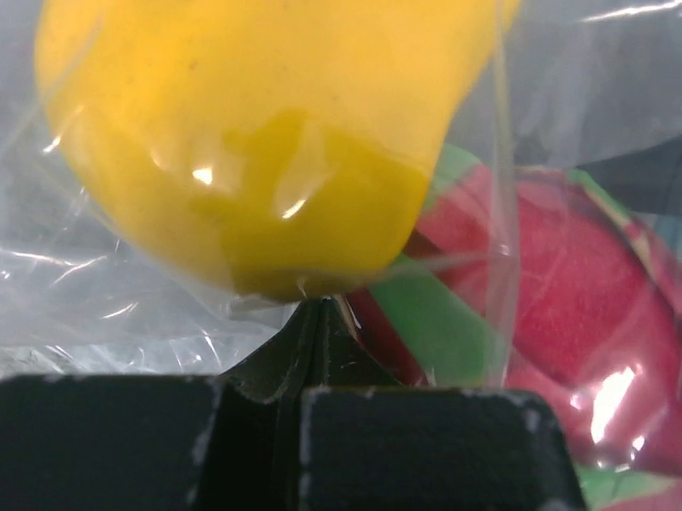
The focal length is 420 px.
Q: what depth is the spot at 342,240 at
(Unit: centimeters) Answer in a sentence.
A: The depth of the spot at 342,240 is 15 centimeters.
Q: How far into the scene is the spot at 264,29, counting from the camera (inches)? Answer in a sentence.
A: Seen from the camera, the spot at 264,29 lies at a depth of 5 inches.
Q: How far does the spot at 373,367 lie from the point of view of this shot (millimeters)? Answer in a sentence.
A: Along the camera's viewing axis, the spot at 373,367 is 86 millimeters out.
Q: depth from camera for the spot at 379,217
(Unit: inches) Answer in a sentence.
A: From where the picture was taken, the spot at 379,217 is about 6 inches away.
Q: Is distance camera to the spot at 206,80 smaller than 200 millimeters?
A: yes
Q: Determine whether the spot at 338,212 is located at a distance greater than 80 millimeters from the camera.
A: yes
